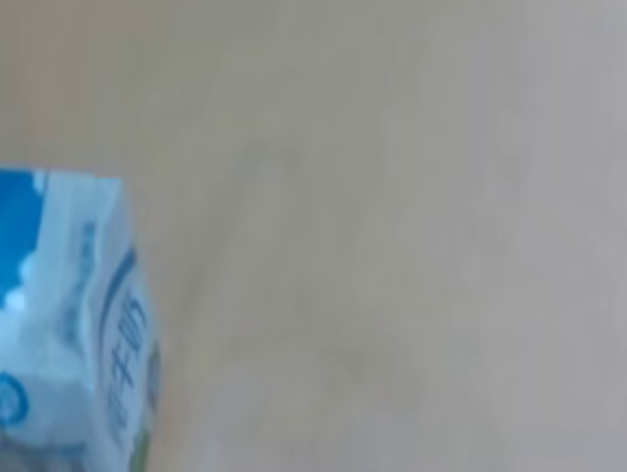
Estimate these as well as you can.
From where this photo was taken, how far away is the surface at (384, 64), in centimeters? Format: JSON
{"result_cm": 48.4}

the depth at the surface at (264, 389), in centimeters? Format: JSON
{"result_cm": 41.8}

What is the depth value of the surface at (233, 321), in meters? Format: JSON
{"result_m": 0.430}

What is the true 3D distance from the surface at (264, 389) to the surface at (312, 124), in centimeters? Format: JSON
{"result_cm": 10.3}

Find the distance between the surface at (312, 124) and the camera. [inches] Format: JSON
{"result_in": 18.6}

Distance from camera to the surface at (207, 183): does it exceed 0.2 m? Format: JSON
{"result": true}

